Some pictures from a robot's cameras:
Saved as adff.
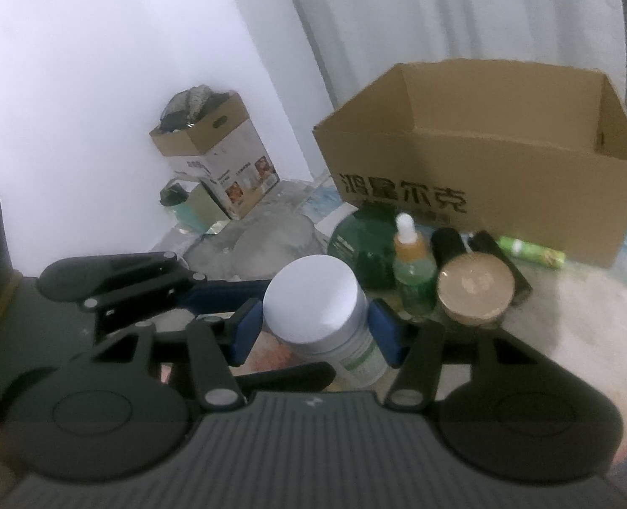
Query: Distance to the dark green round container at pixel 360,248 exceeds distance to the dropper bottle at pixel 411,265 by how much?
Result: roughly 47 millimeters
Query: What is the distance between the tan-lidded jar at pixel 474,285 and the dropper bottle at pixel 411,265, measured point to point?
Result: roughly 49 millimeters
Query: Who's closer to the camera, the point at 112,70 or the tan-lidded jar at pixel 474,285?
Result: the tan-lidded jar at pixel 474,285
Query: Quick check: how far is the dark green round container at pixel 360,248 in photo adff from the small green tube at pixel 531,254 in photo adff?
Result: roughly 154 millimeters
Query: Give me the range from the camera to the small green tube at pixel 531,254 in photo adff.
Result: roughly 227 millimeters
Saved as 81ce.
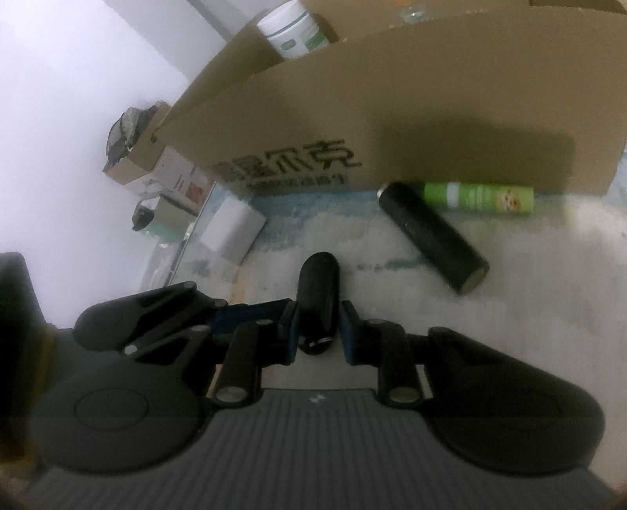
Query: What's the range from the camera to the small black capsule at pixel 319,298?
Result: roughly 147 millimeters
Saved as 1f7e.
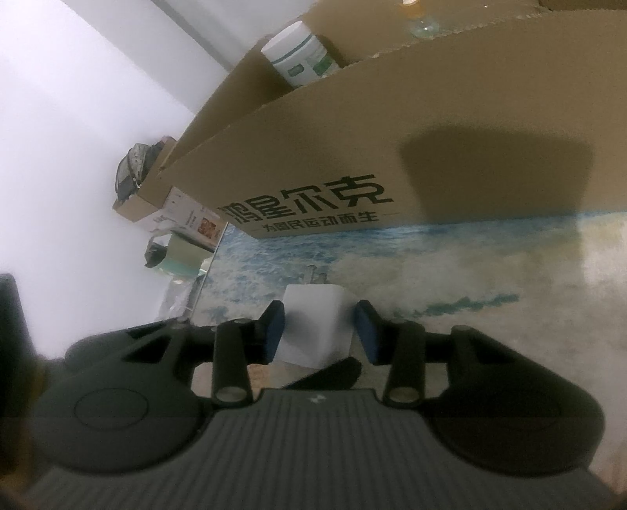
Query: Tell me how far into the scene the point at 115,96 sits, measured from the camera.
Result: roughly 865 millimeters
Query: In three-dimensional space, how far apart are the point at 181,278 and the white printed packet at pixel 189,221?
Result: roughly 294 millimeters
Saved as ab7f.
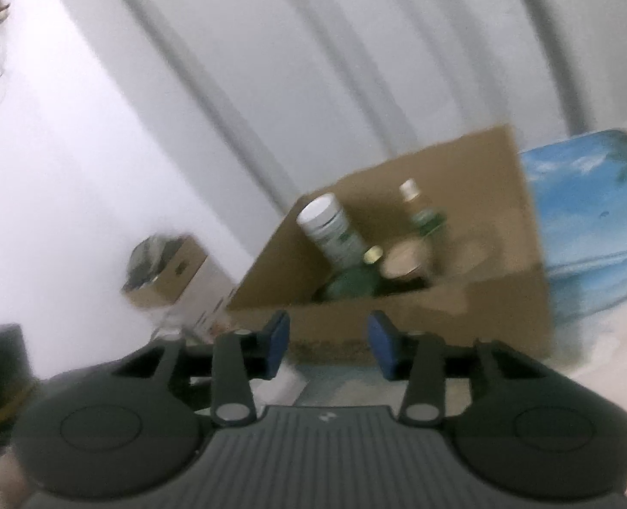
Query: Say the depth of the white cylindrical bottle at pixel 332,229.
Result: roughly 408 millimeters
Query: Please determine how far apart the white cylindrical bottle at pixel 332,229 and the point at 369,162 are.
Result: roughly 821 millimeters
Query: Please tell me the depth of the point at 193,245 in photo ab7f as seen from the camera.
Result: roughly 1290 millimeters
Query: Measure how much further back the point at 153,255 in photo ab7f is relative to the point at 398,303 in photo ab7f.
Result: roughly 1012 millimeters
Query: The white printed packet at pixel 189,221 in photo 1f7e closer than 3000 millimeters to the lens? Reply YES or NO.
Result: YES
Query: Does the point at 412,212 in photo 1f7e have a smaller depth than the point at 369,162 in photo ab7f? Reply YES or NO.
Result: YES
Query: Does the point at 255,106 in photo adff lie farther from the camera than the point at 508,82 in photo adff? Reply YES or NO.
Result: YES
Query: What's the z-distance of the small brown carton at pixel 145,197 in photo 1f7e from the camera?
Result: roughly 985 millimeters
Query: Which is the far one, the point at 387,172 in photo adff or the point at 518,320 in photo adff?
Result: the point at 387,172 in photo adff
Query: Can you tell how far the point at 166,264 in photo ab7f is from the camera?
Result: roughly 1192 millimeters
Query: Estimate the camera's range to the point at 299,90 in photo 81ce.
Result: roughly 130 millimeters
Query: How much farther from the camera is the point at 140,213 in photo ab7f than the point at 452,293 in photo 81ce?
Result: 1189 millimeters
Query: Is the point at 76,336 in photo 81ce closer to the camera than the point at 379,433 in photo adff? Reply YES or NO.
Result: NO
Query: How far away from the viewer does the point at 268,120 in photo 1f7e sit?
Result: roughly 122 millimeters
